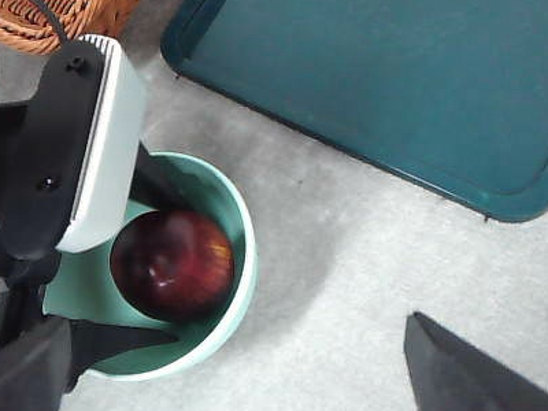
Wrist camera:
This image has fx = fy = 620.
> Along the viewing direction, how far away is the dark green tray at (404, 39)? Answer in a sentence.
The estimated depth of the dark green tray at (404, 39) from the camera is 38.2 cm.
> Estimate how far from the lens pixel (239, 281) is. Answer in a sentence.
Pixel (239, 281) lies at roughly 31.2 cm from the camera.
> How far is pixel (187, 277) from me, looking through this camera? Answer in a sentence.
From the viewpoint of this photo, pixel (187, 277) is 29.6 cm away.
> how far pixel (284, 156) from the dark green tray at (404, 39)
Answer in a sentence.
From pixel (284, 156) to the dark green tray at (404, 39) it is 10.4 cm.
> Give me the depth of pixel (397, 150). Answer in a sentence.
Measured from the camera, pixel (397, 150) is 35.7 cm away.
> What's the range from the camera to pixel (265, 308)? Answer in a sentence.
In this image, the depth of pixel (265, 308) is roughly 34.6 cm.
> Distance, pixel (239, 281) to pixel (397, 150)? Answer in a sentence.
In the real scene, pixel (239, 281) and pixel (397, 150) are separated by 12.2 cm, point to point.
